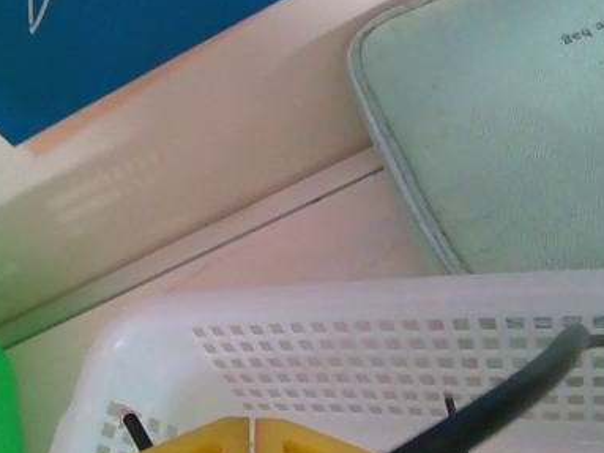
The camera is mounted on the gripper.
(1) Find the distance between the white basket located at <399, 363> and the camera.
Solution: Estimated at 295 mm.
(2) Camera-wise, the surface at <454, 281> or the surface at <507, 93>, which is closer?
Solution: It looks like the surface at <454, 281> is nearer.
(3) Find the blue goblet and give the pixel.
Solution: I can't answer that: there isn't a blue goblet in the photo.
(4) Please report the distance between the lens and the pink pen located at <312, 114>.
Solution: I don't see any pink pen in this image.
(5) Tell me the distance from the viewpoint to the pale green medicine bag located at <557, 128>.
Solution: 303 mm.
(6) Depth of the surface at <30, 218> from the viewer?
Solution: About 432 mm from the camera.
